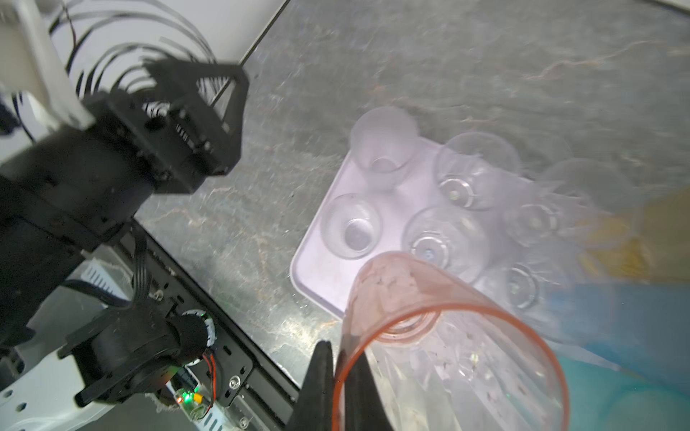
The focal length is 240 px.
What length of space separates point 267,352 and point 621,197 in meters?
0.502

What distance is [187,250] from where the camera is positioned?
0.408 metres

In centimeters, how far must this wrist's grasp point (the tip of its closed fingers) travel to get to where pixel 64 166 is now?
16.5

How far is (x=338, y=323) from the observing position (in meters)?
0.334

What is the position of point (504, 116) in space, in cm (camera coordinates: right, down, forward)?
(24.4, -13.3, 35.2)

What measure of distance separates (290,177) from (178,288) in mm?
242

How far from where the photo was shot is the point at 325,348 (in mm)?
86

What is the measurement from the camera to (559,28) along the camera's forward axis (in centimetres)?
36.4

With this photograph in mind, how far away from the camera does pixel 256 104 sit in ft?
1.462

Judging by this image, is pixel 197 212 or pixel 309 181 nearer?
pixel 309 181

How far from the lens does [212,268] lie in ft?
1.284

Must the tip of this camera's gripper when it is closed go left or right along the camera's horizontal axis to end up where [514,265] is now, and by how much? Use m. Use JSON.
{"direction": "right", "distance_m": 0.226}

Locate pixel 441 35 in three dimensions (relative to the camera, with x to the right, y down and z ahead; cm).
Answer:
(17.4, -27.9, 40.1)

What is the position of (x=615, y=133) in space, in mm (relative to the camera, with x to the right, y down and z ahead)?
(367, -100, 318)

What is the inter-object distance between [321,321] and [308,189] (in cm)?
18.6

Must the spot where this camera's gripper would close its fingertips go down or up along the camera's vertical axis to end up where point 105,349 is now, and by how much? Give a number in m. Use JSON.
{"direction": "down", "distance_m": 0.068}

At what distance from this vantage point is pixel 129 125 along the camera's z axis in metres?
0.130

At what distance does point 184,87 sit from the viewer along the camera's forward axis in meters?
0.139

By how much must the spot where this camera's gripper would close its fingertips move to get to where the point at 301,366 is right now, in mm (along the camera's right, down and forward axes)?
(-47, 147, 238)

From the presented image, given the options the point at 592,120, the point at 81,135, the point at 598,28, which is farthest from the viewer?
the point at 598,28

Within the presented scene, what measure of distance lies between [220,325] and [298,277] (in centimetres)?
13.5

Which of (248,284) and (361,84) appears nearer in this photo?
(248,284)

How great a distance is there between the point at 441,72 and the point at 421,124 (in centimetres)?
9.2

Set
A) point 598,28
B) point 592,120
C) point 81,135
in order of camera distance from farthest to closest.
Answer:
point 598,28
point 592,120
point 81,135

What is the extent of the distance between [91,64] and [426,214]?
20.99 inches

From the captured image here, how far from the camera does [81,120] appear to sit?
0.135 m
